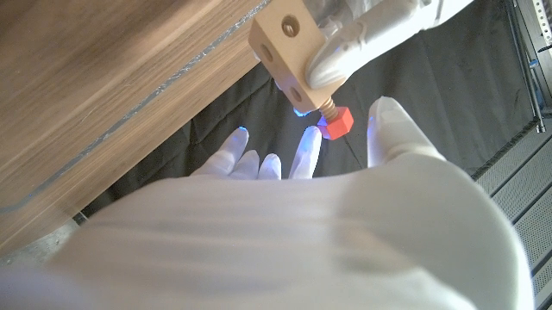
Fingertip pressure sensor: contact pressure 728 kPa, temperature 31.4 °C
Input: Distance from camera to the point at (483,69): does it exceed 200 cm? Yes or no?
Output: no
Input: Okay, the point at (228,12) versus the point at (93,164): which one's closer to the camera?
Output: point at (228,12)
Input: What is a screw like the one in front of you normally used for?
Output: Fastening parts together
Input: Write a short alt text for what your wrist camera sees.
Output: White robotic fingers hold a wooden block with a red-headed screw in it, beside a wood-grain surface.
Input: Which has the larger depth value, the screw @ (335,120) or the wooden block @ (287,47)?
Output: screw
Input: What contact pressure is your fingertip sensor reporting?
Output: My fingertip sensor is reporting a contact pressure of 728 kPa.
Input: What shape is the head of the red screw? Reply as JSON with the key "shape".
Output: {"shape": "hexagonal"}
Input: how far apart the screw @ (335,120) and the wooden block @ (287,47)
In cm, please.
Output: 5.8
